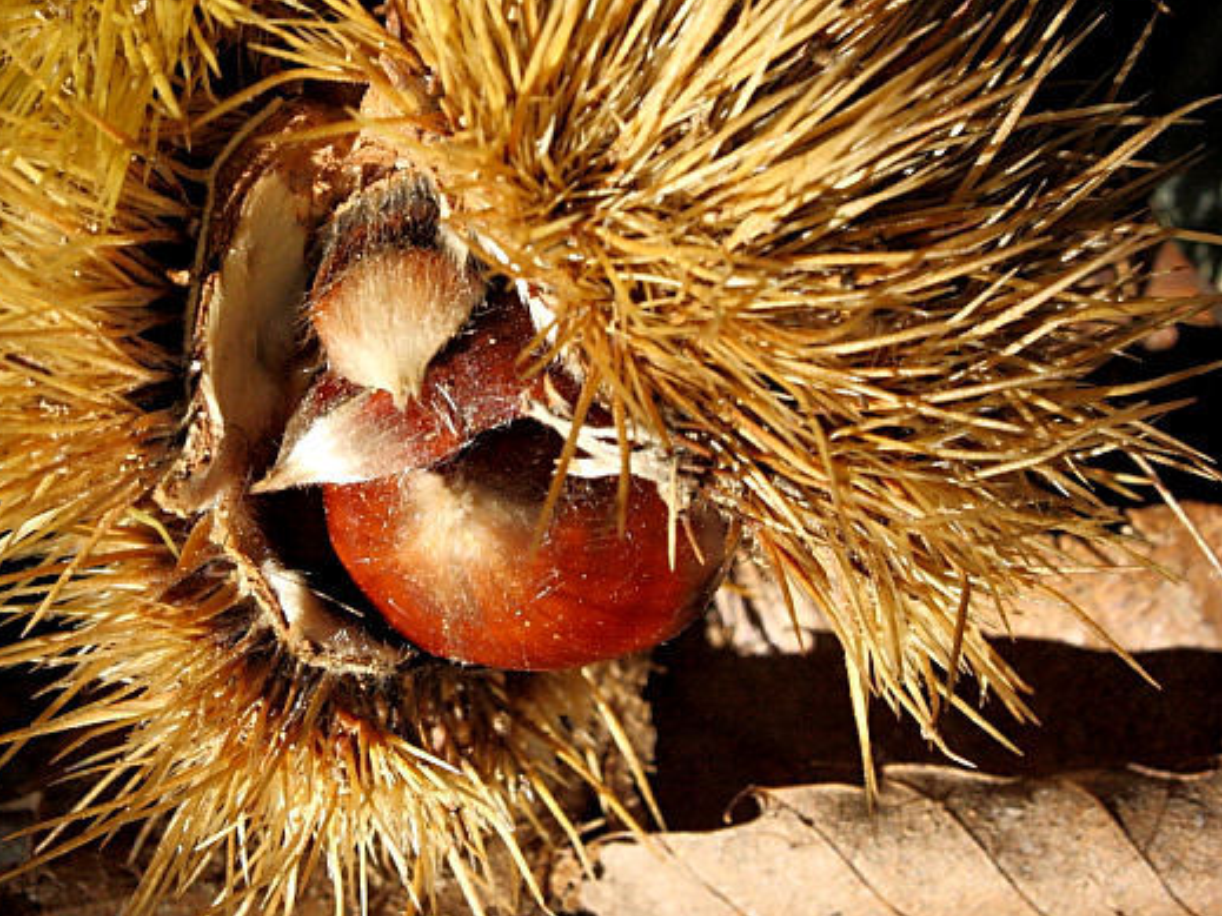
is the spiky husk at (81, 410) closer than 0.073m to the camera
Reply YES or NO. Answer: NO
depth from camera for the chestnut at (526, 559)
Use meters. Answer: 0.126m
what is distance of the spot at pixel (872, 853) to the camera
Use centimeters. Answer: 15.9cm
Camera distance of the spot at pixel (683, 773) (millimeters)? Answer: 174mm
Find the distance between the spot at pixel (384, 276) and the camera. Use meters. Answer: 0.123m
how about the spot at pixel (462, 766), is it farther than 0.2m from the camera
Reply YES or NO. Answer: NO
